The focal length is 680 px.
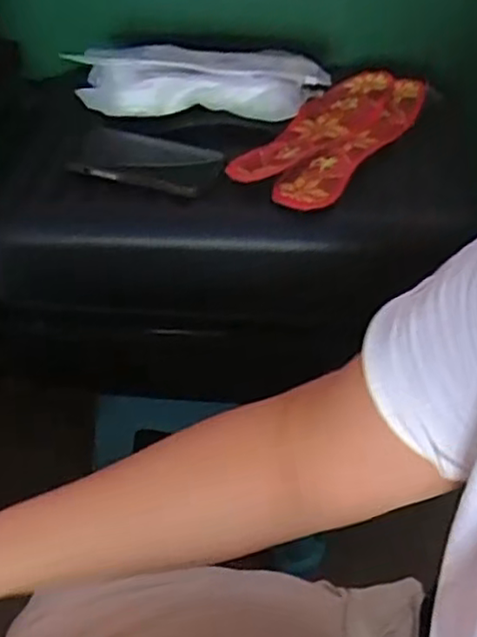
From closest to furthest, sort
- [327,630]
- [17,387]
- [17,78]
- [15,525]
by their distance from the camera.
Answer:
1. [15,525]
2. [327,630]
3. [17,387]
4. [17,78]

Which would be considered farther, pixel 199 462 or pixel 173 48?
pixel 173 48

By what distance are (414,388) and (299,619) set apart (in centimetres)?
27.1

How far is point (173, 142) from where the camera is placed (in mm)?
704

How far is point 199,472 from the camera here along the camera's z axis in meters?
0.419

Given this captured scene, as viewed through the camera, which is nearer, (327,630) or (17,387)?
(327,630)

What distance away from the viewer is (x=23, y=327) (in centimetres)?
67.1

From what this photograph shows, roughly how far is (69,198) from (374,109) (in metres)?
0.320

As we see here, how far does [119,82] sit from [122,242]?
185 mm

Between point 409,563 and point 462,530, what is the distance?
0.277m

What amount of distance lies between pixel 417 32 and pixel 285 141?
1.084 ft

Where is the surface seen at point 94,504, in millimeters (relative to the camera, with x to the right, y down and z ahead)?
(-86, 111, 398)

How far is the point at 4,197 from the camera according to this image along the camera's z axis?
656 mm

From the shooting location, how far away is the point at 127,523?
401 mm

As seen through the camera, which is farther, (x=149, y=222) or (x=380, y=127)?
(x=380, y=127)

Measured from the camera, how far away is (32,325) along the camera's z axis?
671 mm

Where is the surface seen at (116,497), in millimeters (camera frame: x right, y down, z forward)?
(-74, 108, 403)

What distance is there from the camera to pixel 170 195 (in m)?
0.613

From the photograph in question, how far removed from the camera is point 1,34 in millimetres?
819

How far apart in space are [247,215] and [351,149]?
129 millimetres

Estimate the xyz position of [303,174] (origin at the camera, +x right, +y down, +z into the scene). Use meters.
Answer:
(0.057, -0.127, 0.627)

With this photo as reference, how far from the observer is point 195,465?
42.0 centimetres

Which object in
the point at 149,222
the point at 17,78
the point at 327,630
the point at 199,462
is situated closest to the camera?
the point at 199,462
